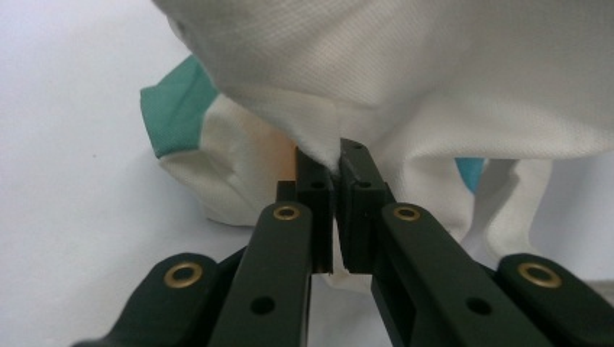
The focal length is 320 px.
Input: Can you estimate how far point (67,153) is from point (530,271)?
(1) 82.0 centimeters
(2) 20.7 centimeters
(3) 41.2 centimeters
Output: (2) 20.7 centimeters
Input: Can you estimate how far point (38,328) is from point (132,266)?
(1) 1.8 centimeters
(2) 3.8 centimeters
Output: (2) 3.8 centimeters
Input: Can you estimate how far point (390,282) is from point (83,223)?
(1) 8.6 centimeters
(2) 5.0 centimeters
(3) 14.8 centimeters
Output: (3) 14.8 centimeters
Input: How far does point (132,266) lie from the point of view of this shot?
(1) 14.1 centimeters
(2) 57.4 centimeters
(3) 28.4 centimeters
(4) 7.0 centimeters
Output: (1) 14.1 centimeters
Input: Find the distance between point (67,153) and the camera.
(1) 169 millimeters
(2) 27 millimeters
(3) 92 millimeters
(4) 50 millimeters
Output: (1) 169 millimeters
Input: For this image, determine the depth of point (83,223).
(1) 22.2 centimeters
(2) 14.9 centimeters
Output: (2) 14.9 centimeters
